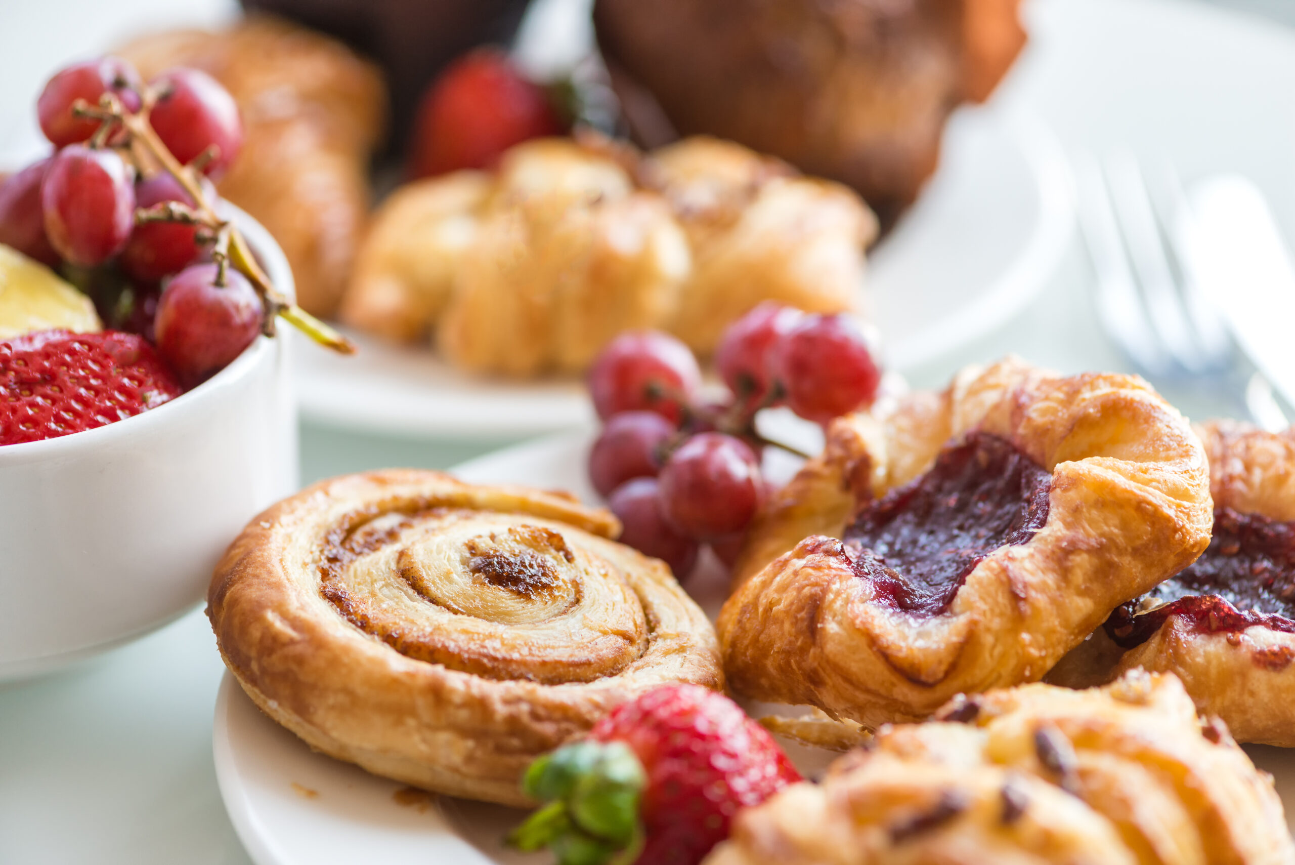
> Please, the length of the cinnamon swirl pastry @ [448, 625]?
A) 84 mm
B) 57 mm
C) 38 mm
A
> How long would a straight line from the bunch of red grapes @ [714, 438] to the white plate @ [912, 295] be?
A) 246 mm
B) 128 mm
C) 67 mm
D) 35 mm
B
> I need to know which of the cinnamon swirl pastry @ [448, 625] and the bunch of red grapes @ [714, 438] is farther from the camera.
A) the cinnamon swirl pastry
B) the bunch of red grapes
B
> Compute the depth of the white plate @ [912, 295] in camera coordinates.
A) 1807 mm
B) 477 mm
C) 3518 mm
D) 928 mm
B
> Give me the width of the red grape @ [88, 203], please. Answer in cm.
1.6 cm.
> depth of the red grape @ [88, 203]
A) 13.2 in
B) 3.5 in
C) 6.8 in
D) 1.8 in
A
